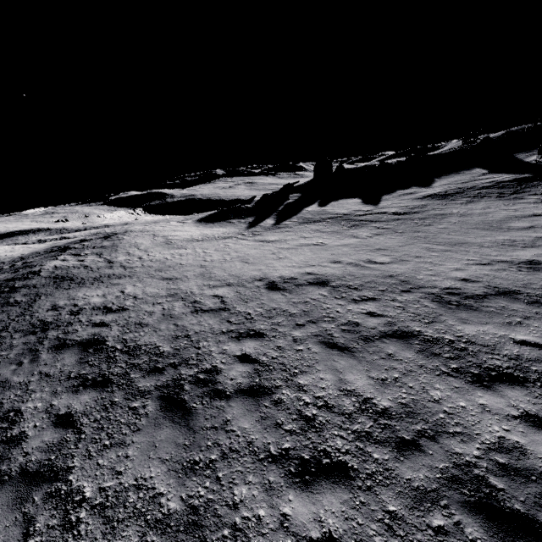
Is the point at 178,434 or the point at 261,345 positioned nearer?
the point at 178,434

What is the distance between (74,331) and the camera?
9.21 m

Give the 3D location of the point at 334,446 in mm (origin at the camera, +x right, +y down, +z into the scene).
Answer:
(1111, 3095, 4773)

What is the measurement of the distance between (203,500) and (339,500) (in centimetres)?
208

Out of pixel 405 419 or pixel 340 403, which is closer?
pixel 405 419

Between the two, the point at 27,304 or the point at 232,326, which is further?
the point at 27,304

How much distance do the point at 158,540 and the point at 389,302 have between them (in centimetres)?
798

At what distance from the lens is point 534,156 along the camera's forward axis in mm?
28797

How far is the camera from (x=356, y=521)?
381 cm

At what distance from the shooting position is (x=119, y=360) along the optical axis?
7555mm

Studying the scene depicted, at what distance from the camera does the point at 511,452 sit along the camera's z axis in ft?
14.2

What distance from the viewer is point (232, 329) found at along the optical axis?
8422mm

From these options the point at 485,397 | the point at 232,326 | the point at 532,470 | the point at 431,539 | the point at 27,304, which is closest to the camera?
the point at 431,539

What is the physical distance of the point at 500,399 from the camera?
5.20m

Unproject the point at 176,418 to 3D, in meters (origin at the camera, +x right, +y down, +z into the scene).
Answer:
(-1.97, 3.08, 5.64)

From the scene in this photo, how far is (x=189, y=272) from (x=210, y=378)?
321 inches

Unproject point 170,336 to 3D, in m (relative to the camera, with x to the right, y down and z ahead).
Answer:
(-3.10, 2.03, 8.38)

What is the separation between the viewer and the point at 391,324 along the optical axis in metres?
7.73

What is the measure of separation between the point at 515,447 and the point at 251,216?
27413 millimetres

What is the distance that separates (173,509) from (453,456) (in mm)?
4521

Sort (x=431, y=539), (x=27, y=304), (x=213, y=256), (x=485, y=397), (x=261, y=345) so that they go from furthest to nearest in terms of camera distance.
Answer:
1. (x=213, y=256)
2. (x=27, y=304)
3. (x=261, y=345)
4. (x=485, y=397)
5. (x=431, y=539)

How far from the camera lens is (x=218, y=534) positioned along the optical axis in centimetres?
383

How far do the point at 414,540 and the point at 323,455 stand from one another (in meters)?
1.53
